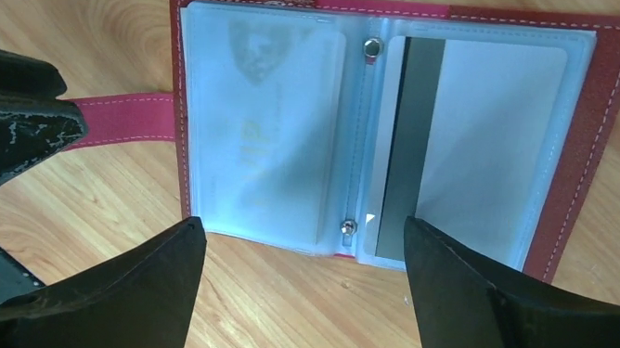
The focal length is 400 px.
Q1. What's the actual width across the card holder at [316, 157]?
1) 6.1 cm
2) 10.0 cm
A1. 2

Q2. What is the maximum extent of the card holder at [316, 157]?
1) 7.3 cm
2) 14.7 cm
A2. 2

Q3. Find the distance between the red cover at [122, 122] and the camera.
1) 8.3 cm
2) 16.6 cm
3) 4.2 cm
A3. 2

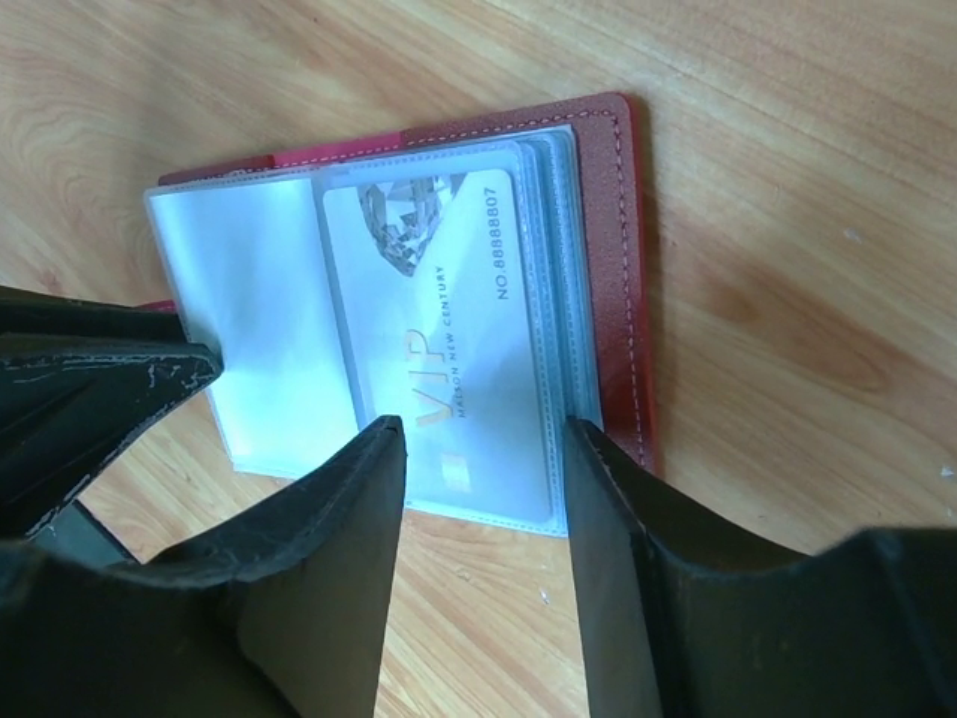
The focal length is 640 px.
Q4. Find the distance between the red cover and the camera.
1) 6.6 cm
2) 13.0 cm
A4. 2

